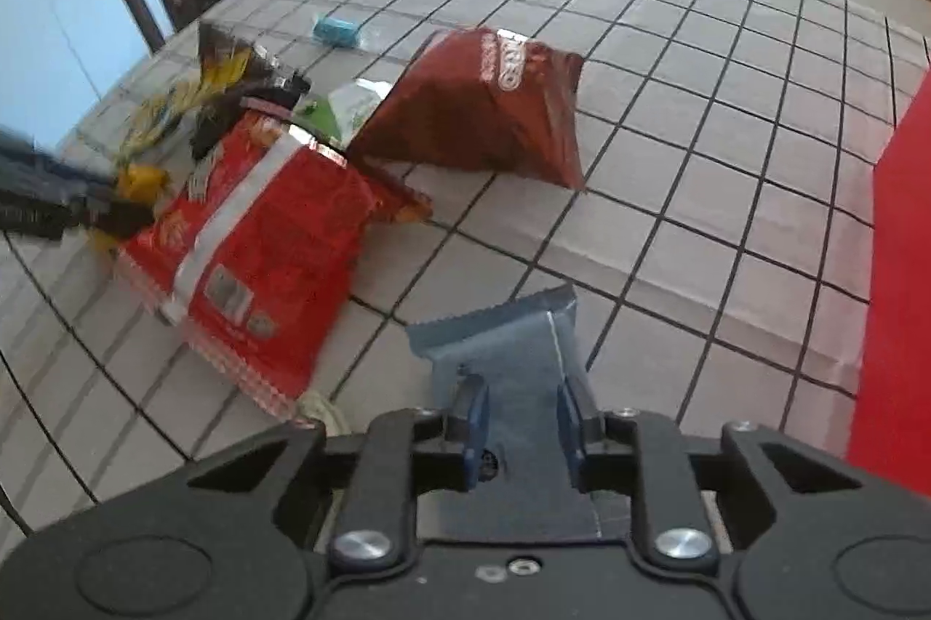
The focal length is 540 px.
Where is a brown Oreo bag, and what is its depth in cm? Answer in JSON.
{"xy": [478, 101], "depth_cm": 20.7}
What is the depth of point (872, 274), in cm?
21.1
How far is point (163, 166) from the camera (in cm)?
26.3
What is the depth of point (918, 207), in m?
0.176
